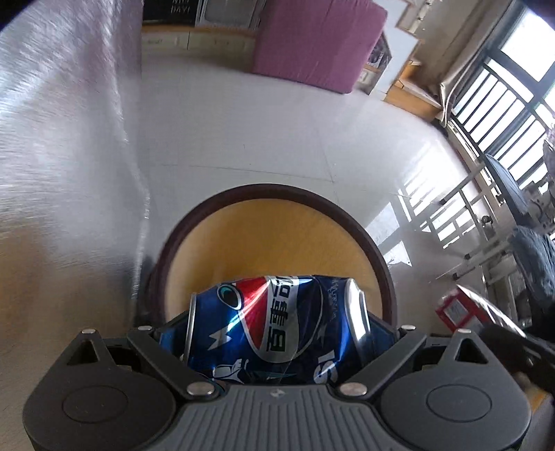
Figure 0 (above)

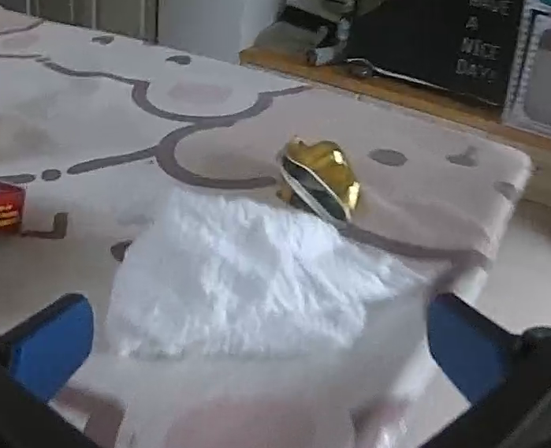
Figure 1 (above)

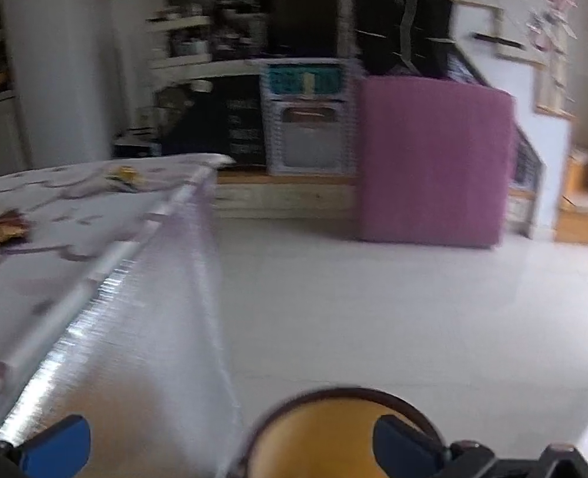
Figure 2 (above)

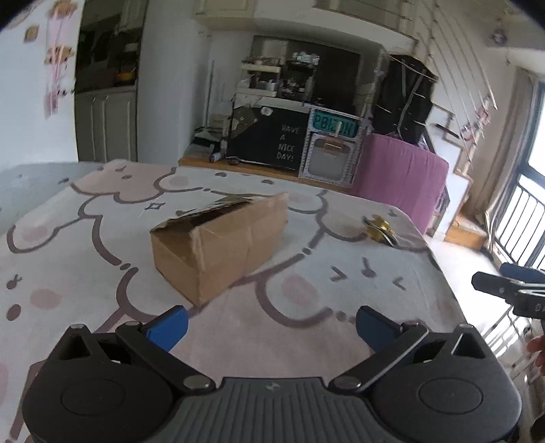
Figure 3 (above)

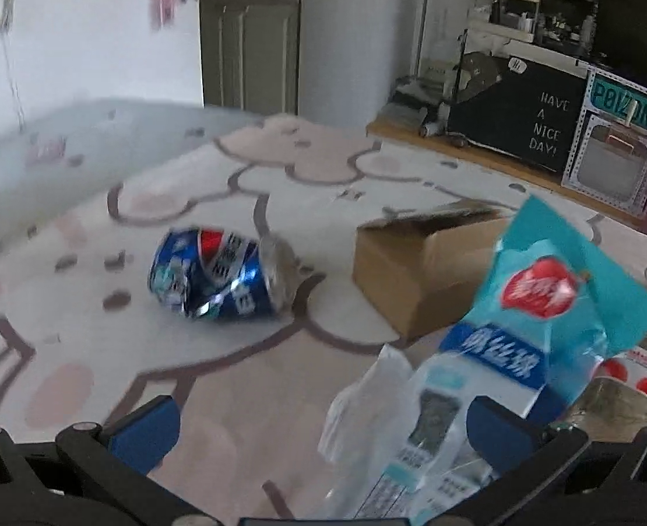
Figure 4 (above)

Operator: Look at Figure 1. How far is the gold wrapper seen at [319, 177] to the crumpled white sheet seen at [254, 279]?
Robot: Approximately 11.9 cm.
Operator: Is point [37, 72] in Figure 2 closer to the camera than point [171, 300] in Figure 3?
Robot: No.
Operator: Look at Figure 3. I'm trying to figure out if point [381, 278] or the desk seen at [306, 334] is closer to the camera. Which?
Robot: The desk seen at [306, 334].
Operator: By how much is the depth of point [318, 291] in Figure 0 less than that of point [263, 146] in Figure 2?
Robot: 212.2 cm.
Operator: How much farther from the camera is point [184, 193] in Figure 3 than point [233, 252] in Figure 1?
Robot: 22.4 cm.
